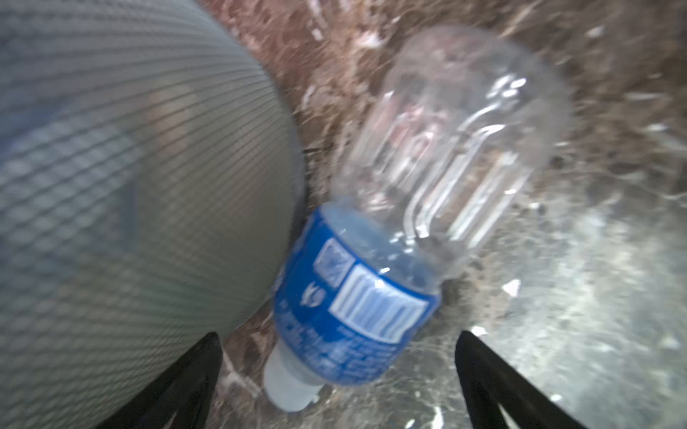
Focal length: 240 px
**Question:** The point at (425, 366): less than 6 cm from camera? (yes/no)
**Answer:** no

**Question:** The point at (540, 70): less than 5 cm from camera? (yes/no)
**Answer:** no

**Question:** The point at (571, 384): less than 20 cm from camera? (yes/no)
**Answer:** yes

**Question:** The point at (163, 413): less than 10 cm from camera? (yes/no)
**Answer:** yes

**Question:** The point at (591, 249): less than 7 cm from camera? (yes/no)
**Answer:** no

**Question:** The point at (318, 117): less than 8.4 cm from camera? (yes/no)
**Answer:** no

